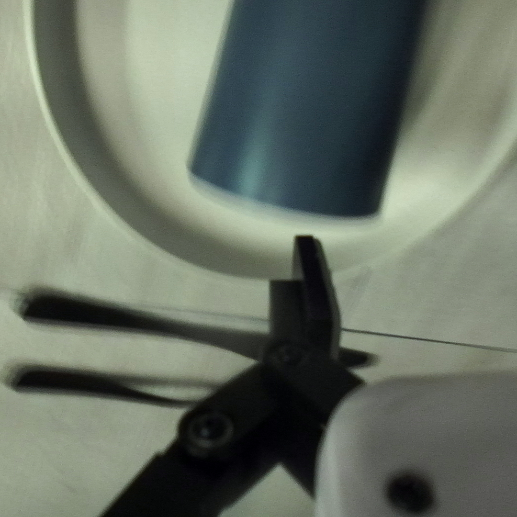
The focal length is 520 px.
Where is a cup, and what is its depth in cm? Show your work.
Location: (305, 107)
Edges: (215, 72), (402, 114)
Size in pixels = sqrt((402 - 215)**2 + (114 - 72)**2) = 192 px
Actual size ~ 8.3 cm
Distance from the camera = focal length * actual size / size in pixels = 520 * 8.3 / 192 = 22.5 cm
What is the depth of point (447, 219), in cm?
30.0
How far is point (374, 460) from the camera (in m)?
0.072
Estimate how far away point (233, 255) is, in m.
0.298
